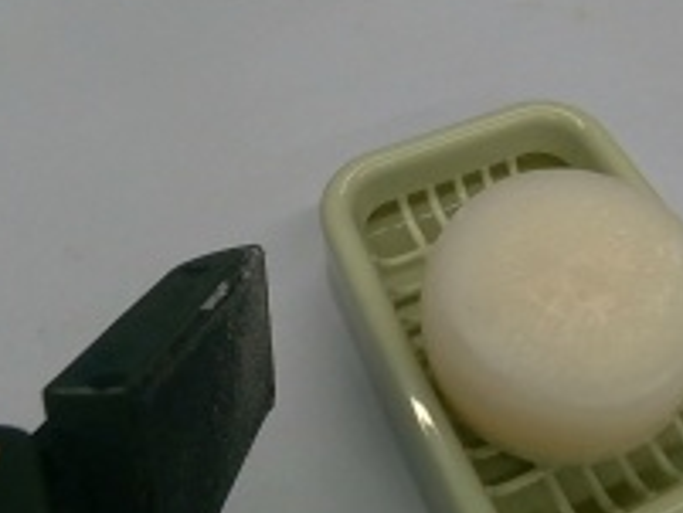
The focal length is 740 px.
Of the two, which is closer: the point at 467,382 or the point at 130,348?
the point at 130,348

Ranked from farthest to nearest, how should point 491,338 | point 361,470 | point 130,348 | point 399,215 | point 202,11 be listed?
point 202,11
point 399,215
point 361,470
point 491,338
point 130,348

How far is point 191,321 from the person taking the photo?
80mm

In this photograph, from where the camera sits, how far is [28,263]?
0.773ft

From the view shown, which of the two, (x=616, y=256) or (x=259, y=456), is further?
(x=259, y=456)

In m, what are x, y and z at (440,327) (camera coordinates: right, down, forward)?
(0.021, 0.015, 0.157)

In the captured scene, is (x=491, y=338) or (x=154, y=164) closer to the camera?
(x=491, y=338)

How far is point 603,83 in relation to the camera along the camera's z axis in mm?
255

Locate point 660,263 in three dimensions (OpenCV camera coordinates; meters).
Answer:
(0.069, 0.001, 0.151)

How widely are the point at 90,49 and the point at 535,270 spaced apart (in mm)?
203

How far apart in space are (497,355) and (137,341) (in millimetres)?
89

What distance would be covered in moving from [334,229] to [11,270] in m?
0.105

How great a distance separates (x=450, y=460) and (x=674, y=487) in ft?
0.157

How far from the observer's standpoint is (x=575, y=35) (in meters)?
0.269

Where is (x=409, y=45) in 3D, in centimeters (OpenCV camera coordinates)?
(2.6, -7.8, 27.4)

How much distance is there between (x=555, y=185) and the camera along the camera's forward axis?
16.5cm

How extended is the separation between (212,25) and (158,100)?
0.135ft

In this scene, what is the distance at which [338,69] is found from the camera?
0.270 metres

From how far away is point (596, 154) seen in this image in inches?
7.81

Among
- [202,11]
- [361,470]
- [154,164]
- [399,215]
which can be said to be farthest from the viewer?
[202,11]

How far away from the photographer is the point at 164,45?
0.285 metres

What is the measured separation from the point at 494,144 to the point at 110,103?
139mm

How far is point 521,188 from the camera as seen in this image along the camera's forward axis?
16.6 cm
